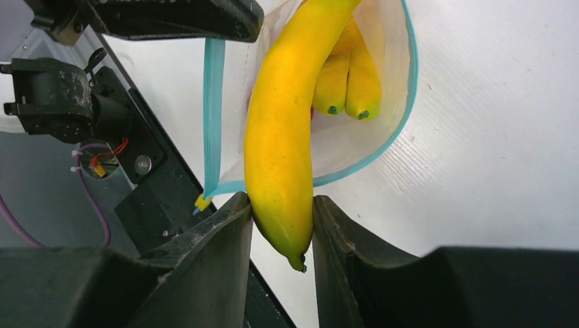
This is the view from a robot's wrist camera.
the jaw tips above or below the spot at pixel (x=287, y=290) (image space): above
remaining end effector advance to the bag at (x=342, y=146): 16 cm
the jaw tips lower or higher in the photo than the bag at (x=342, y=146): lower
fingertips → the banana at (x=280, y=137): 3 cm
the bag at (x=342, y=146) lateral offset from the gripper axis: right by 7 cm
